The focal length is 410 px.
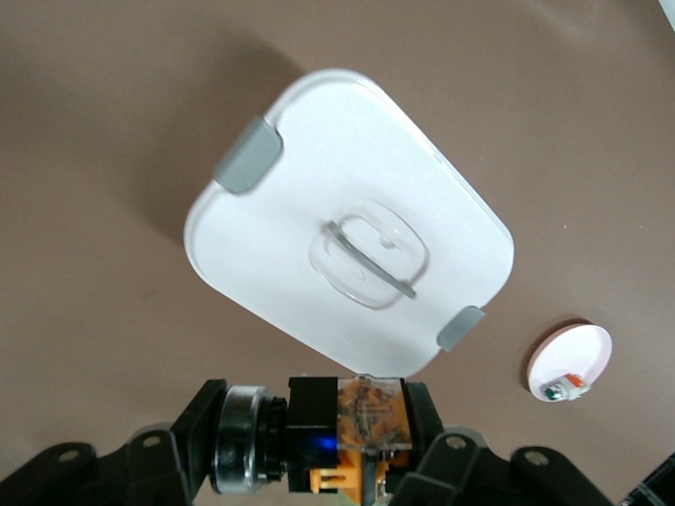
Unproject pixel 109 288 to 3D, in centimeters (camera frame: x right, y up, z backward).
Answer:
(-29.3, -3.9, -51.4)

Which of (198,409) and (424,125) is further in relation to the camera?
(424,125)

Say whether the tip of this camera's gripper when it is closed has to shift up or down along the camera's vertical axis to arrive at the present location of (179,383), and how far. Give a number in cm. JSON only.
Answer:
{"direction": "down", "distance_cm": 12.3}

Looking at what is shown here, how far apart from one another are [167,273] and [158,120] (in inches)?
7.47

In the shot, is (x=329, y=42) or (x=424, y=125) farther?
(x=424, y=125)

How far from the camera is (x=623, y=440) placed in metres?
1.008

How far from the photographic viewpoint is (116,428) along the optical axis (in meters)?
0.603

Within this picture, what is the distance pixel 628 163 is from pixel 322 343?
57.6cm

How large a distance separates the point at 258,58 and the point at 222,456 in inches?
17.11

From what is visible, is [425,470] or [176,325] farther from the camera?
[176,325]

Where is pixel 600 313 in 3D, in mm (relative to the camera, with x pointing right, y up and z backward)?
(504, -109, -786)

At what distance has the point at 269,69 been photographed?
1.504 feet

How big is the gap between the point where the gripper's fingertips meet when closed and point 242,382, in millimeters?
503

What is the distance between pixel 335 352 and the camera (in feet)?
1.505

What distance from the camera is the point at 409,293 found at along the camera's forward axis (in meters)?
0.411

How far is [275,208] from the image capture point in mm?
366

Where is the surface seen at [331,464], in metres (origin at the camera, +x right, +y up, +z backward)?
(-0.003, -0.062, -0.122)

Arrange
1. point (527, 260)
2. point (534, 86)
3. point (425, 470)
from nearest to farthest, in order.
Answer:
point (425, 470) < point (534, 86) < point (527, 260)

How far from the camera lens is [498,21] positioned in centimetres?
50.1

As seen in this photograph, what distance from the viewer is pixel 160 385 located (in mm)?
593

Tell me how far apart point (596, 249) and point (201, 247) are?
0.670 metres

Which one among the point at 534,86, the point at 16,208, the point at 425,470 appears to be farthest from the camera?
the point at 534,86

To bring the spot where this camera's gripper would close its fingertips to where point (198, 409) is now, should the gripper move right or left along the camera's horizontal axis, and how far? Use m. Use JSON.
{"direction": "left", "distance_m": 0.036}

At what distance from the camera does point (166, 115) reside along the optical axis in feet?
1.478

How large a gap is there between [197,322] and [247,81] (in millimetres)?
321

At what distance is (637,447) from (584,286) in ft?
2.017

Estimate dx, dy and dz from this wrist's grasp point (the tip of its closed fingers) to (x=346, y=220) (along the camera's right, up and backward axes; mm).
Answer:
(16, 97, -227)
